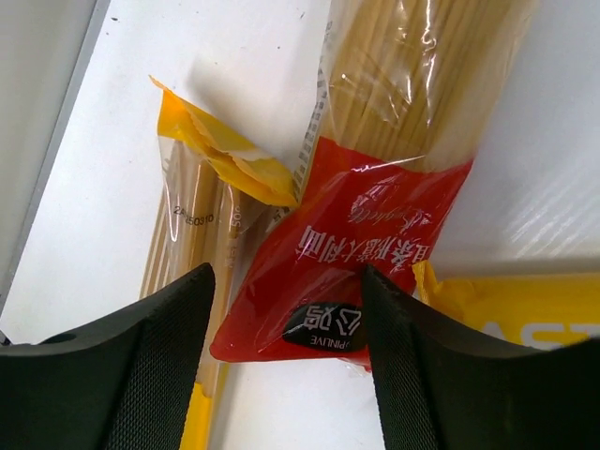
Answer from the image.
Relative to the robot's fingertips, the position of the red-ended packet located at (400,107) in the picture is higher.
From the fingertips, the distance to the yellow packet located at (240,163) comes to 48 mm.
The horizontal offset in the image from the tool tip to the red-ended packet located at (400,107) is 41 mm right.
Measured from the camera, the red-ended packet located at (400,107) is 127 mm away.
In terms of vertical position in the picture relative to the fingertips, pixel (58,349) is further down.
